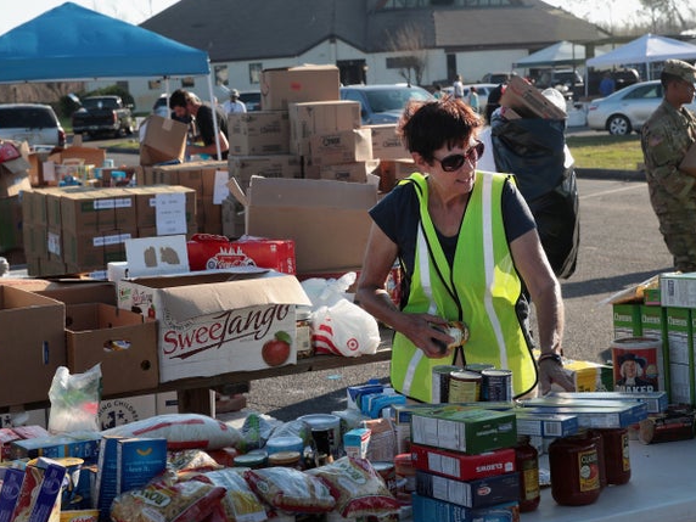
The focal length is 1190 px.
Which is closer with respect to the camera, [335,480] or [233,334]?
[335,480]

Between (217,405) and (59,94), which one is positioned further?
(59,94)

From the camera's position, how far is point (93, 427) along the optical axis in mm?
3200

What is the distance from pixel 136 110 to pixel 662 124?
2171 inches

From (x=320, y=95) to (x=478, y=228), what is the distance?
5.31m

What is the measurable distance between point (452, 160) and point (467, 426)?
3.45ft

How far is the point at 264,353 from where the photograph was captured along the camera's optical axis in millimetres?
4999

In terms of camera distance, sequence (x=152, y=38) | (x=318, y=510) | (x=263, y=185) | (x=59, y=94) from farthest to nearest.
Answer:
1. (x=59, y=94)
2. (x=152, y=38)
3. (x=263, y=185)
4. (x=318, y=510)

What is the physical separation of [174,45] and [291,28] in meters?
49.2

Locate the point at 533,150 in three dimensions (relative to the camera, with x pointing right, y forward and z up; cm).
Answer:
(93, 597, 55)

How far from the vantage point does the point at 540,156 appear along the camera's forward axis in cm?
597

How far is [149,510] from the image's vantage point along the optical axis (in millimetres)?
2477

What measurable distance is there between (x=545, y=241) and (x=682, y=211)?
2013 millimetres

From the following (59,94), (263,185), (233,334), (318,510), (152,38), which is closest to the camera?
(318,510)

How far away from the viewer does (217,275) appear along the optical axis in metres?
5.35

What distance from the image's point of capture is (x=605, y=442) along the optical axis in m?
3.02

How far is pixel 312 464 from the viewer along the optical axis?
292 cm

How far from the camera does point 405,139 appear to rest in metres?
3.58

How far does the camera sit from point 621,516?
2.86 m

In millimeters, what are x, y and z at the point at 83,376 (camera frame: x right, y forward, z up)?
(-749, 3374, -327)

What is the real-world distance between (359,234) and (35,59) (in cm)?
651

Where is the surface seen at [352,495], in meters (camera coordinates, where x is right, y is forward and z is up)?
(0.01, 2.63, -0.52)

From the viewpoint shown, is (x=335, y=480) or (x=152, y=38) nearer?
(x=335, y=480)
